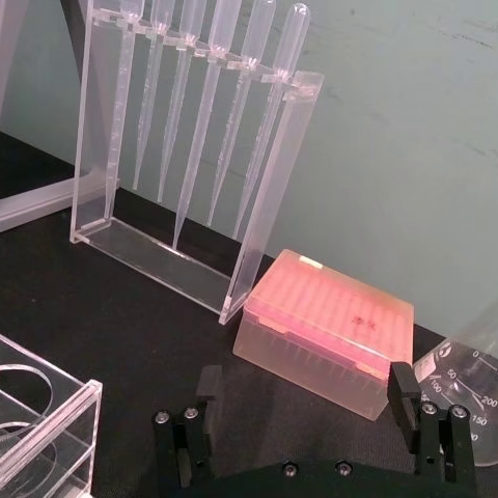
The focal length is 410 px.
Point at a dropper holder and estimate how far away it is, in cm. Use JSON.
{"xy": [129, 239], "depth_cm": 36.1}
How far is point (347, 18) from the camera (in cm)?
57.0
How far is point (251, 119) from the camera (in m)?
0.666
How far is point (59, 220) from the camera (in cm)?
36.5
